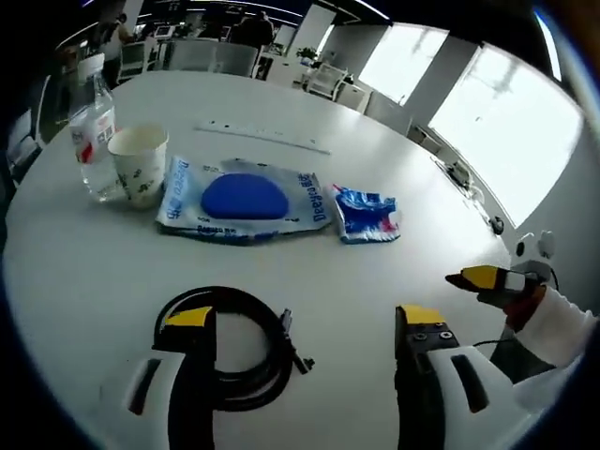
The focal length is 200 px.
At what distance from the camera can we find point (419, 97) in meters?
2.14

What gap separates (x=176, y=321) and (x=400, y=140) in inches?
45.92

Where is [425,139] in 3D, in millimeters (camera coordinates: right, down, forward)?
(1312, -917, 1751)

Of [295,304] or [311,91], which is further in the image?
[311,91]

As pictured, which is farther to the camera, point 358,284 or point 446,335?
point 358,284

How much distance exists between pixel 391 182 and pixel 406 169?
0.21 metres

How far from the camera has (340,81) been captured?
2.56 meters

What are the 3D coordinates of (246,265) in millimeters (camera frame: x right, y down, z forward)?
(-61, 44, 192)

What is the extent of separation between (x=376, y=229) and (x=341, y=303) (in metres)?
0.15

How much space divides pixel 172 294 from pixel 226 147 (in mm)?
251

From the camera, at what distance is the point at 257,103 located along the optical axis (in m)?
0.49

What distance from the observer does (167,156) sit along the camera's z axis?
0.779ft

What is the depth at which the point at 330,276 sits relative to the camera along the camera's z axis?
22.4 cm

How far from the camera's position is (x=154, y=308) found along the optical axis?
0.407 ft

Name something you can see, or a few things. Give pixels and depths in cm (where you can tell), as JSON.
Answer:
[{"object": "flat blue-and-white pouch", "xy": [246, 197], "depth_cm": 23.2}, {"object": "white table", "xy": [84, 281]}, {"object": "clear water bottle", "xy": [94, 122]}, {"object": "thin white strip", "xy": [262, 136], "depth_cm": 36.6}, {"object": "coiled black cable", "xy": [246, 345]}, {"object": "paper cup", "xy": [139, 164]}]

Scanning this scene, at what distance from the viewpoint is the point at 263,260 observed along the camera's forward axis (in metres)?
0.20

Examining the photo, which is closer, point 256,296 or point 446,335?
point 446,335

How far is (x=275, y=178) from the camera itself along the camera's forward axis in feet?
0.90
